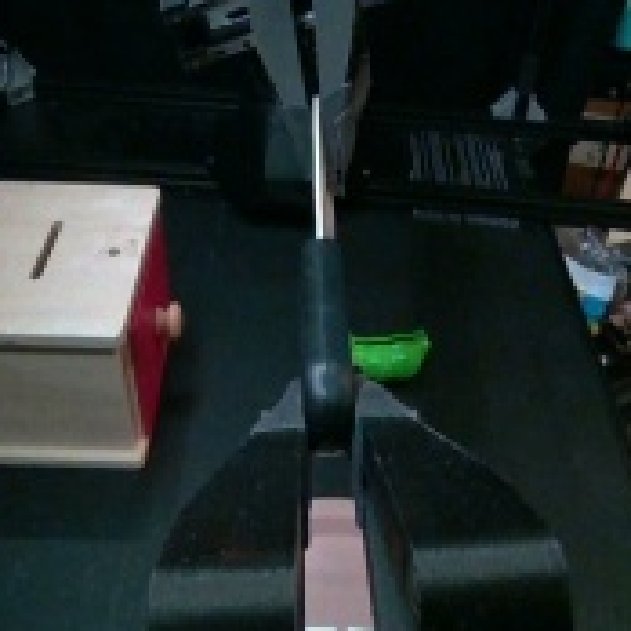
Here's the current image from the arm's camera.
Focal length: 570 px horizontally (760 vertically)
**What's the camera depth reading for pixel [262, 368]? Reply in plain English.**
20.0 inches.

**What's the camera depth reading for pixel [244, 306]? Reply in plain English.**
21.8 inches.

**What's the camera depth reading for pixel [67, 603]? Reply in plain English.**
14.6 inches.

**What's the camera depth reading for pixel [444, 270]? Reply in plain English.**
23.9 inches.

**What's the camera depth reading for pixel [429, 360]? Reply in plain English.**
20.7 inches.

